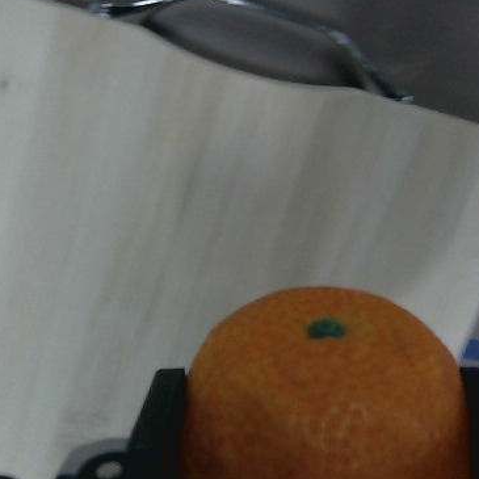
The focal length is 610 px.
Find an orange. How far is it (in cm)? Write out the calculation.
Pixel: (322, 387)
Opposite edges: (188, 389), (462, 389)
Apparent size = 462 - 188 = 274 px
Physical size ≈ 6.4 cm
Depth = focal length * physical size / apparent size = 610 * 6.4 / 274 = 14.2 cm
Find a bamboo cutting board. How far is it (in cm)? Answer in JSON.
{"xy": [76, 189], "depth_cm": 22.0}
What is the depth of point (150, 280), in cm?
23.3
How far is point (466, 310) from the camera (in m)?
0.251
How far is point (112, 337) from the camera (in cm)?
23.7
